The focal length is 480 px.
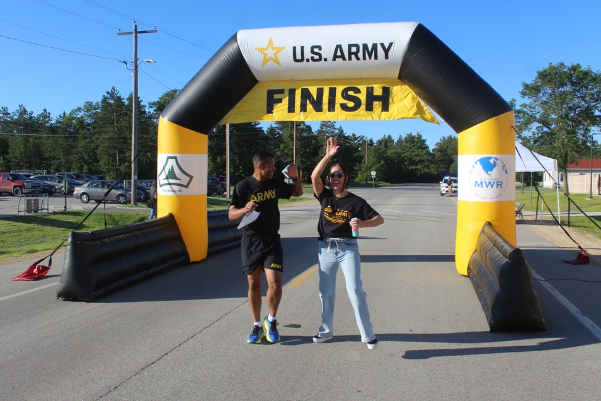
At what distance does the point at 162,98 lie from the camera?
66.4 m

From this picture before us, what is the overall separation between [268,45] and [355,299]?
224 inches

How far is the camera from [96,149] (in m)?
69.8

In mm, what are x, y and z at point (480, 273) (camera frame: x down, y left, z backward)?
(996, -2462, -6550)

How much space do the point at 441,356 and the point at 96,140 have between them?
73589 millimetres

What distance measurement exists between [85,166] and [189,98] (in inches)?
2709

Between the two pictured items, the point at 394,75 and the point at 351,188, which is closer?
the point at 394,75

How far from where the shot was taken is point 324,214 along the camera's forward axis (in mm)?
4814

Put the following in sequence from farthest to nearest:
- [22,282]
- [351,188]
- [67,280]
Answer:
[351,188] > [22,282] > [67,280]

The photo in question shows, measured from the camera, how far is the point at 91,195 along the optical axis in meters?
28.8

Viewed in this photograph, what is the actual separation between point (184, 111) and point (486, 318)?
249 inches

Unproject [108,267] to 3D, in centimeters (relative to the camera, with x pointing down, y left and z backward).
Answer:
(97, 281, -695)

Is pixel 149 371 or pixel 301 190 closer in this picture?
pixel 149 371

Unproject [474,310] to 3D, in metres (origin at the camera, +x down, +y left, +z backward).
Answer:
(1.42, -2.25, -6.19)

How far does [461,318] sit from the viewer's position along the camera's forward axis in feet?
19.1

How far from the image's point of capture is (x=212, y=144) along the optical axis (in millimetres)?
61364

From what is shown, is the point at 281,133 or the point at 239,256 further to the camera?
the point at 281,133

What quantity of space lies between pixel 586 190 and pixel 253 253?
50.8 meters

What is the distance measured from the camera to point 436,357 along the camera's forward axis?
14.9 feet

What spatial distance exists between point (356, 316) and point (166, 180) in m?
5.83

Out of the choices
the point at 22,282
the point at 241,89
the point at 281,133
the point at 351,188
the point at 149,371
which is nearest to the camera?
the point at 149,371

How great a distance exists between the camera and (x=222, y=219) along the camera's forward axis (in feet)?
36.4

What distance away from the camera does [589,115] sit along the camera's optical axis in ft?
125
